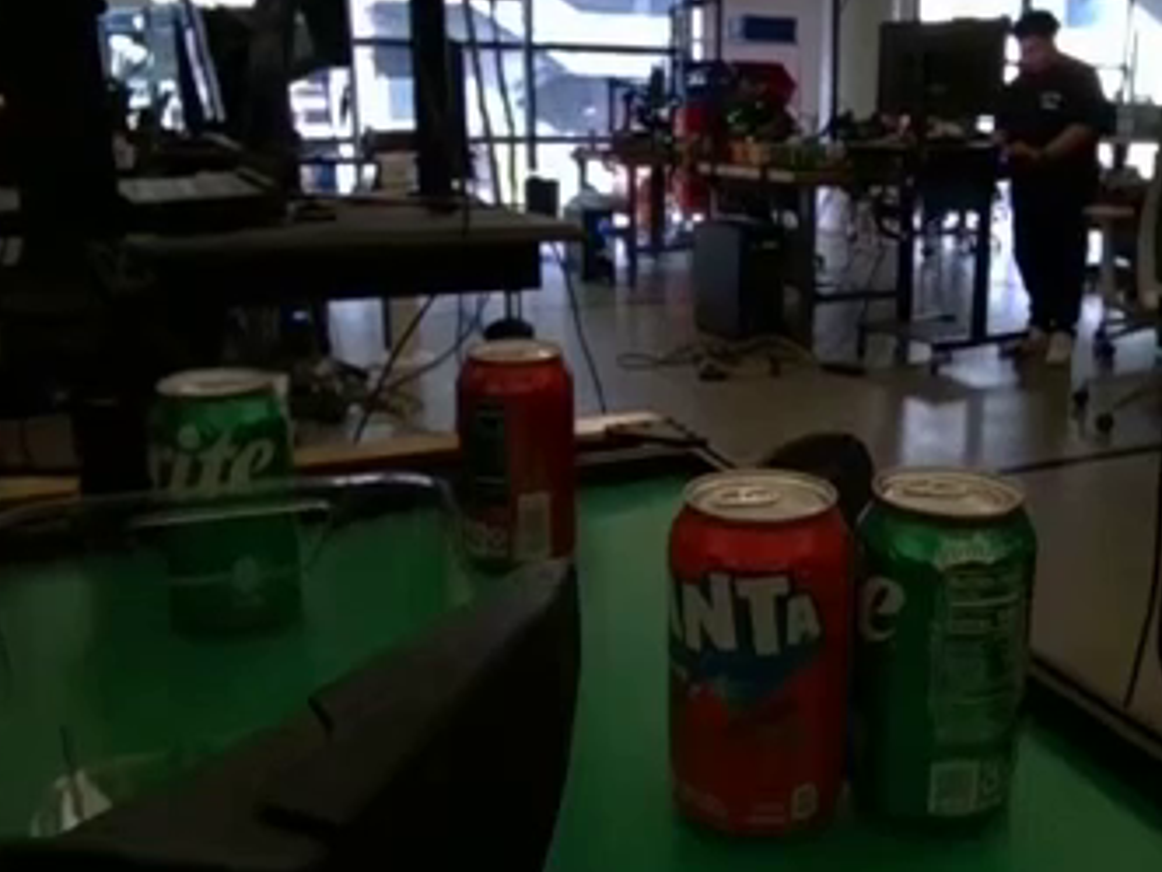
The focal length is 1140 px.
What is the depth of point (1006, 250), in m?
5.125
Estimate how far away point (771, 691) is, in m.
0.391
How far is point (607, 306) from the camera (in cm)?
531.1
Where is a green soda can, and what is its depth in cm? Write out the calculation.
Pixel: (218, 407)
Edge pixels: (214, 368), (235, 630)
Apparent size = √((235 - 214)² + (630 - 368)²) = 263 px
Real size ≈ 13.0 cm
Depth = focal length · real size / apparent size = 1140 · 13.0 / 263 = 56.3 cm
